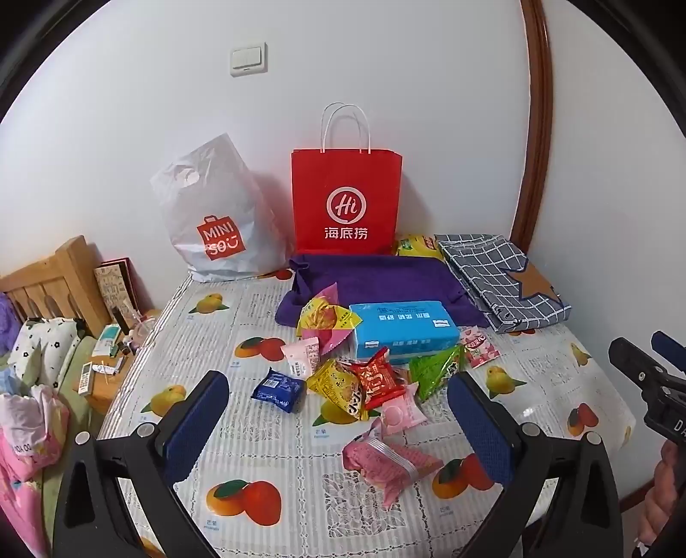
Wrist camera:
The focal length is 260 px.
the fruit-patterned tablecloth near <266, 434> distance from the red paper bag near <346, 199> - 459 mm.
nearest to cam (the point at <244, 186>|the blue tissue pack near <403, 328>) - The blue tissue pack near <403, 328>.
the fruit-patterned tablecloth near <266, 434> z-depth - 275 mm.
depth at the red paper bag near <346, 199> - 529 mm.
range to the point at <385, 370> - 308 mm.
